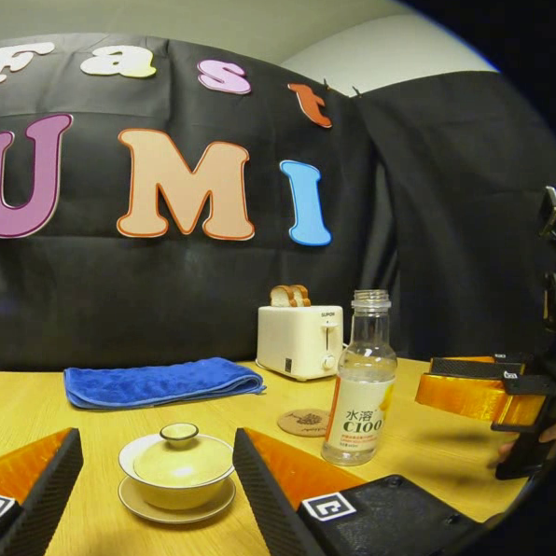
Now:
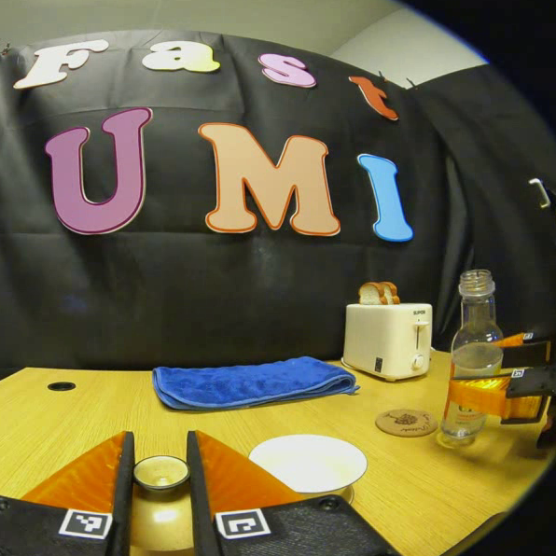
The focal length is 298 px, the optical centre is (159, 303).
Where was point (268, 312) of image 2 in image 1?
[177, 314]
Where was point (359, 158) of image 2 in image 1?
[281, 164]
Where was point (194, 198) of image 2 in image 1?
[110, 202]
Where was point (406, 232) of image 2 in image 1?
[323, 237]
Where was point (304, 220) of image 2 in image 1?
[217, 225]
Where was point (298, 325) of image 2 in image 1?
[211, 326]
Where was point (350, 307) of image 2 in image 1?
[261, 309]
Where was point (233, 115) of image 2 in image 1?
[157, 121]
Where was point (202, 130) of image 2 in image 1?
[123, 135]
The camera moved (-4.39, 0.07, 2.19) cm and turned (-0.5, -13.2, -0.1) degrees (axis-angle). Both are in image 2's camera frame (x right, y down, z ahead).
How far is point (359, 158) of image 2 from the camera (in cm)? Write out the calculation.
Same point in image 1: (281, 164)
Lens distortion: too large to triangulate
Depth by eye ≈ 58.1 cm
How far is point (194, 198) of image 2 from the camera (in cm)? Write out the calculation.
Same point in image 1: (110, 202)
Lens distortion: too large to triangulate
Depth by eye ≈ 60.6 cm
